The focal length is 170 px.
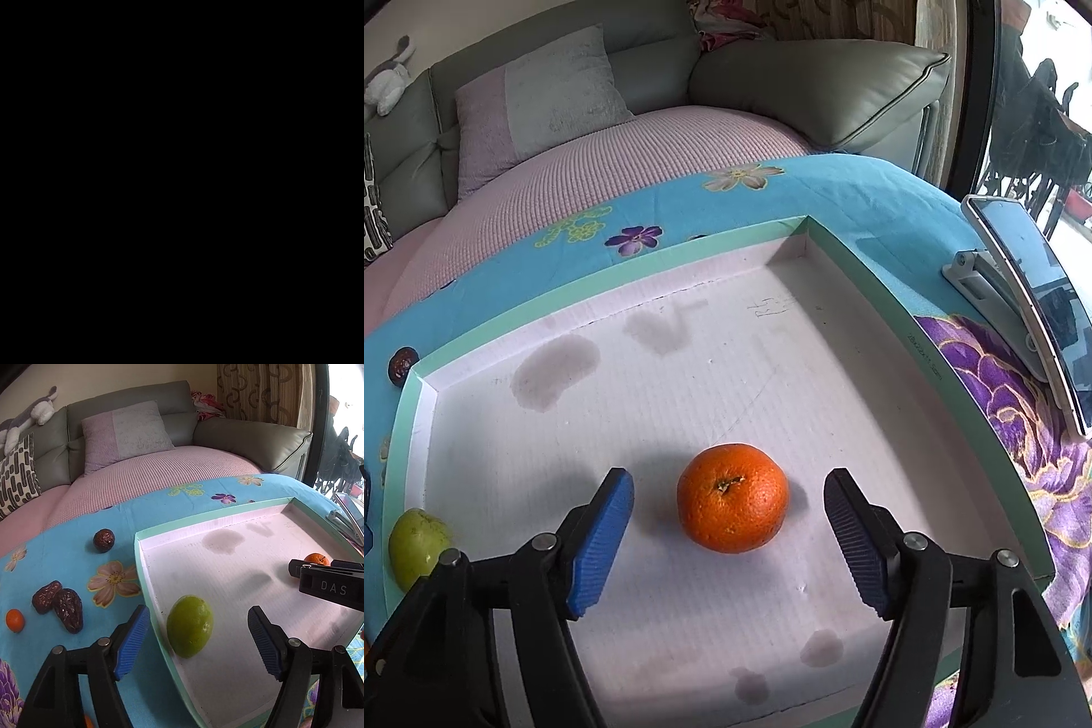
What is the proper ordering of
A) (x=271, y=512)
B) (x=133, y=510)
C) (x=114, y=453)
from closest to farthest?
1. (x=271, y=512)
2. (x=133, y=510)
3. (x=114, y=453)

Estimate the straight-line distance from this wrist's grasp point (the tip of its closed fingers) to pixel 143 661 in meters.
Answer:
0.07

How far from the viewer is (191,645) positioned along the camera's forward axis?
11.3 cm

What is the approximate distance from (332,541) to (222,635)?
9.44 inches

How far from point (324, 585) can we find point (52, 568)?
0.35 metres

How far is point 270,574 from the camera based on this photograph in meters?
0.18

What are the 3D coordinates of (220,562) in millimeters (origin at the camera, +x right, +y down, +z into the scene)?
(47, 20, 204)

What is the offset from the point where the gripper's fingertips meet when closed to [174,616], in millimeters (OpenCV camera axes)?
(-18, 9, 2)

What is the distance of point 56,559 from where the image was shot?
0.24 m

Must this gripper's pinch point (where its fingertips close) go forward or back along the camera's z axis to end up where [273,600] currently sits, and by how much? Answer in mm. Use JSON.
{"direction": "forward", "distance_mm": 31}

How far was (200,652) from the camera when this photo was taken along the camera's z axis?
0.13 meters

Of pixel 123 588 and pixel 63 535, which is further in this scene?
pixel 63 535

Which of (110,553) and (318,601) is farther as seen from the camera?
(110,553)

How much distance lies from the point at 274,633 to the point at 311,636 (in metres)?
0.11

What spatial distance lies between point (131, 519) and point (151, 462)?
0.34 meters

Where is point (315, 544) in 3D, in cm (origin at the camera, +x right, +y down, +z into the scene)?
(21.0, -0.8, 21.3)

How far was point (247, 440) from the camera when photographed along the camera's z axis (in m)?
0.56

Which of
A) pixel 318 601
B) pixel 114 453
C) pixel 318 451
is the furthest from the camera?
pixel 318 451

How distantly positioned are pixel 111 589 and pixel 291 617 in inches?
8.12

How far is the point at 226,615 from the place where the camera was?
0.15 meters

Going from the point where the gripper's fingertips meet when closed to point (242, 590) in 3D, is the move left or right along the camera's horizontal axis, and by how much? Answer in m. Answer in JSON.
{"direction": "right", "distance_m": 0.054}

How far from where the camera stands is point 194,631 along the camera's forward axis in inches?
4.58

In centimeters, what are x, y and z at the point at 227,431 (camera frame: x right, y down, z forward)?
(19.8, -54.3, 65.1)

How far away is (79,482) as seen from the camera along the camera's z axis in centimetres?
56.1

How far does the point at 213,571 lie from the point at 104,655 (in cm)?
15.4

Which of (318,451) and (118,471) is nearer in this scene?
(118,471)

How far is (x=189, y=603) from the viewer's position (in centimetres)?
13.1
